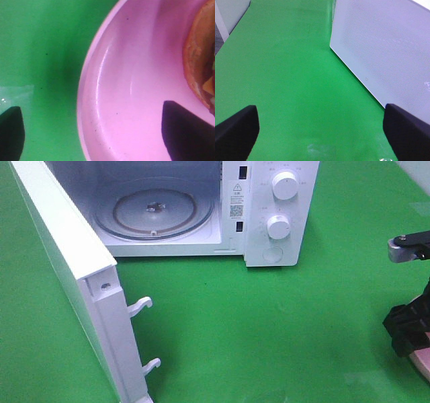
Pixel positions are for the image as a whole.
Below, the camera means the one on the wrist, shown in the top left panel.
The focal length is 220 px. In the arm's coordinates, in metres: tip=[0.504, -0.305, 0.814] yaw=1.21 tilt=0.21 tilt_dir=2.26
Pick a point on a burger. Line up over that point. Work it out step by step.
Burger: at (210, 66)
Spot straight below the gripper: (81, 94)
Offset right in the image: about 0.075 m
Offset up in the image: about 0.025 m
Image right, in the arm's axes = (cos(yaw), sin(yaw)) = (cos(1.21), sin(1.21)) = (0.353, 0.936)
Image up, in the arm's axes = (-sin(yaw), cos(yaw)) = (-0.936, 0.353)
Move = offset right * image right + offset up * image up = 0.075 * (0.353, 0.936) + 0.025 * (-0.936, 0.353) = (0.003, 0.079) m
New position = tip + move = (0.504, -0.305) + (0.003, 0.079) = (0.507, -0.226) m
Distance to move = sqrt(0.003^2 + 0.079^2) = 0.079 m
Lined up before the move (within 0.02 m)? 0.079 >= 0.02, so no
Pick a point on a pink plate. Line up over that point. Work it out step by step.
Pink plate: at (125, 109)
Spot straight below the gripper: (81, 94)
Offset right in the image: about 0.035 m
Offset up in the image: about -0.016 m
Image right, in the arm's axes = (cos(yaw), sin(yaw)) = (cos(1.21), sin(1.21)) = (0.353, 0.936)
Image up, in the arm's axes = (-sin(yaw), cos(yaw)) = (-0.936, 0.353)
Move = offset right * image right + offset up * image up = 0.035 * (0.353, 0.936) + (-0.016) * (-0.936, 0.353) = (0.027, 0.027) m
New position = tip + move = (0.504, -0.305) + (0.027, 0.027) = (0.531, -0.278) m
Distance to move = sqrt(0.027^2 + 0.027^2) = 0.038 m
Lined up before the move (within 0.02 m)? 0.038 >= 0.02, so no
